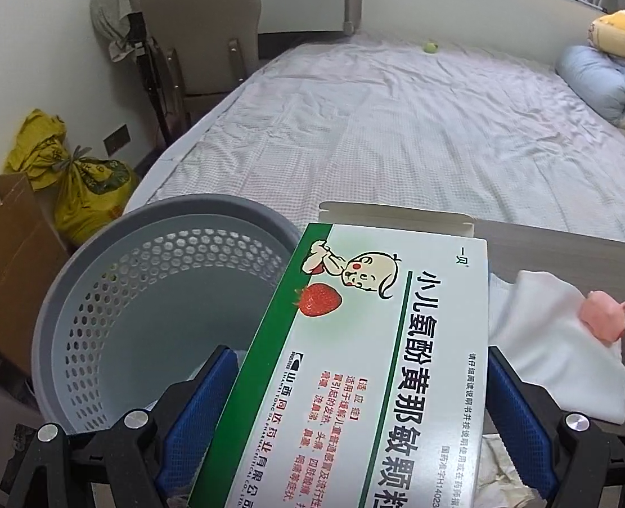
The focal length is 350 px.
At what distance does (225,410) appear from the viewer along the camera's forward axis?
0.318 ft

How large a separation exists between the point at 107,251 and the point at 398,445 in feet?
1.09

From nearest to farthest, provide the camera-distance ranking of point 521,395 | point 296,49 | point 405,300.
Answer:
point 521,395, point 405,300, point 296,49

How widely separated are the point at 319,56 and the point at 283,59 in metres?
0.13

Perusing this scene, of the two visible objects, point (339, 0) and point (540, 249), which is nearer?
point (540, 249)

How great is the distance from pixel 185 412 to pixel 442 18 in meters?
1.81

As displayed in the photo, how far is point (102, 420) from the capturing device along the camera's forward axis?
251mm

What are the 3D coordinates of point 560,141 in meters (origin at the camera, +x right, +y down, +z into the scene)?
(0.594, -0.283, 0.651)

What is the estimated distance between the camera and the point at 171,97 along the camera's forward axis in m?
1.25

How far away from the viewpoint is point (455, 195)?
1.647 ft

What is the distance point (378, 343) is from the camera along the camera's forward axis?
10.6cm

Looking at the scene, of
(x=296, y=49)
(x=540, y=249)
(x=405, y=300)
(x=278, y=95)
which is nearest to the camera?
(x=405, y=300)

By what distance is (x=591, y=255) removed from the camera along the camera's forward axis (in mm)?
277

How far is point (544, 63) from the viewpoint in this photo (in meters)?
1.25

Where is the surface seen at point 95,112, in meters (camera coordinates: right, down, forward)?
(-0.965, -0.602, 1.195)

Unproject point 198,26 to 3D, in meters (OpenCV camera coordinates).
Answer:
(-0.424, -0.780, 0.966)

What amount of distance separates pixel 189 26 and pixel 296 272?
1.24 meters

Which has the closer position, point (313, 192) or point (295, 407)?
point (295, 407)

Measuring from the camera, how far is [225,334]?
45.7cm

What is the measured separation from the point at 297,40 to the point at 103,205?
1.03 m

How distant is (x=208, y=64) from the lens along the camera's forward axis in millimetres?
1100

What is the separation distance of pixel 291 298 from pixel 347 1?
1331 mm

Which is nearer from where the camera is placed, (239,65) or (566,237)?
(566,237)
